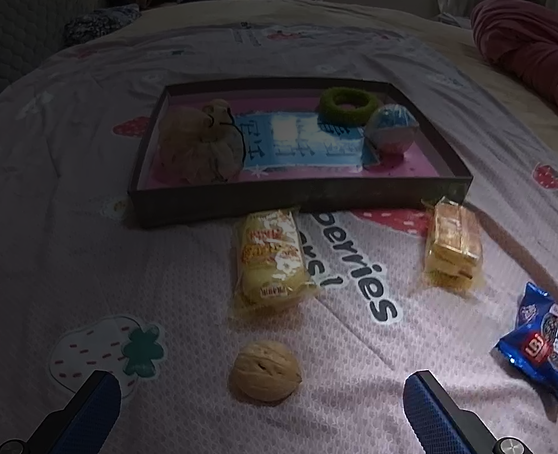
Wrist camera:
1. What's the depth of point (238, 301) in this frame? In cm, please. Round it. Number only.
22
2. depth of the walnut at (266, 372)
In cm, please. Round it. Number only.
16
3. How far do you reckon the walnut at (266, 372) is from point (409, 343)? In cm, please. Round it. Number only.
9
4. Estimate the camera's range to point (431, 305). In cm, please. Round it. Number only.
21
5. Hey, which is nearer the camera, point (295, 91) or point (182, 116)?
point (182, 116)
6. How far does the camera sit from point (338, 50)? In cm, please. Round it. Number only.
60
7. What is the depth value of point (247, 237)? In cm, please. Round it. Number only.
23
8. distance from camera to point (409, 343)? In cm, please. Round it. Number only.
19
